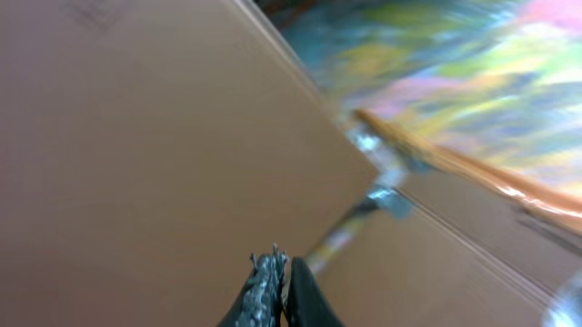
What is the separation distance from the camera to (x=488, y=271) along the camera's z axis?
0.512 m

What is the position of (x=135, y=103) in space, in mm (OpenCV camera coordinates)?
(-195, -75, 373)

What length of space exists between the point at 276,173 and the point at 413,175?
37.0 centimetres

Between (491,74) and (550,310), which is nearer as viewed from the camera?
(550,310)

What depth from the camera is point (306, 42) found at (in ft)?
4.539

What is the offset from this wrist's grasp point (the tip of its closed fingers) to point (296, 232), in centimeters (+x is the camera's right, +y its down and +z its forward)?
(1.6, 10.9, 51.1)

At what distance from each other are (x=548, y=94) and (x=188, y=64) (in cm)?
77.2

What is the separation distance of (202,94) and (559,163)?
0.686 metres

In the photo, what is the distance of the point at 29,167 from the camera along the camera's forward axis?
1.153ft

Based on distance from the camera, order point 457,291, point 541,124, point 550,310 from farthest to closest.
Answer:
point 541,124
point 457,291
point 550,310

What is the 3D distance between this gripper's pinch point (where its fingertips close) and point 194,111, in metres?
0.356

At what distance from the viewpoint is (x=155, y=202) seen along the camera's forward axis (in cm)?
44.3

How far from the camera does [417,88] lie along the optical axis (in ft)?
2.925

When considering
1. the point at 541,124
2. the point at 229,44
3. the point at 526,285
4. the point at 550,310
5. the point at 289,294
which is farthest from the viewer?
the point at 541,124

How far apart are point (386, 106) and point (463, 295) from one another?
59.7cm

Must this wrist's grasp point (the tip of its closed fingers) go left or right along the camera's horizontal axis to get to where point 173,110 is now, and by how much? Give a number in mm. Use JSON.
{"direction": "left", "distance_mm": 155}

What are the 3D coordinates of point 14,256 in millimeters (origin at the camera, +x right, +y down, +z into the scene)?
(-361, 125, 385)

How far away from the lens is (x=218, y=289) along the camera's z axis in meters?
0.578

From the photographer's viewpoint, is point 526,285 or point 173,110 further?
point 526,285

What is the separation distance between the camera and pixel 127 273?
473 millimetres

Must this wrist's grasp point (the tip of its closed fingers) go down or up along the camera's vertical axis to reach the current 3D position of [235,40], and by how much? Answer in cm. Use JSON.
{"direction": "up", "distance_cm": 19.7}

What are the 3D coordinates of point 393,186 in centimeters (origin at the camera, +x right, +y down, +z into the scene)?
(25.8, 6.1, 72.6)

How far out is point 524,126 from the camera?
65.7 cm

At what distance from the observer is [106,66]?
34.4 cm

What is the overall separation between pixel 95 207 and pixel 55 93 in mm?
160

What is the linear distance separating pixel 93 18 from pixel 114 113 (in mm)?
108
